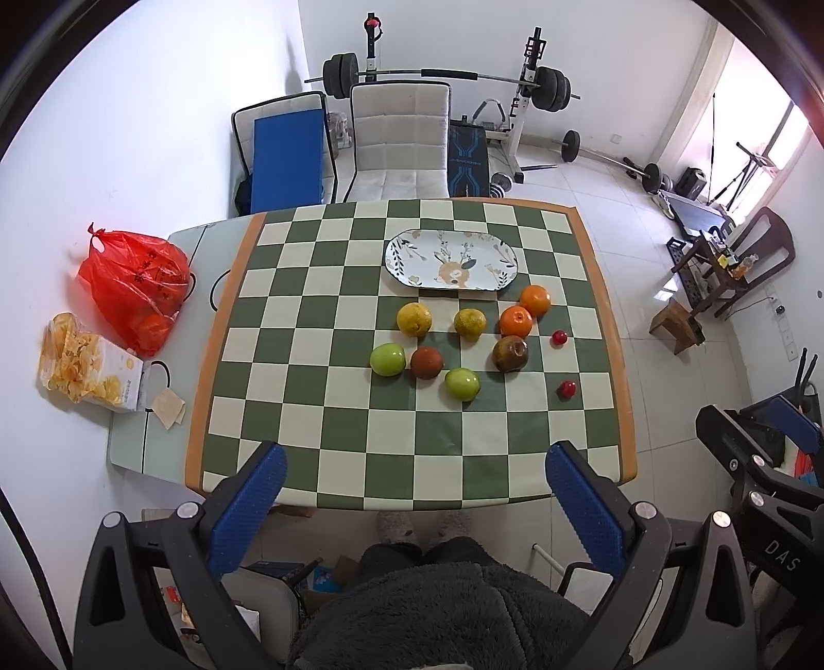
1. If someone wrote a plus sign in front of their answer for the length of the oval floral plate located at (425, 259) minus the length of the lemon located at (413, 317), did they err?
no
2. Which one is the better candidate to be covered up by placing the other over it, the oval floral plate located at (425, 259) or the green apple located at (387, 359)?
the green apple
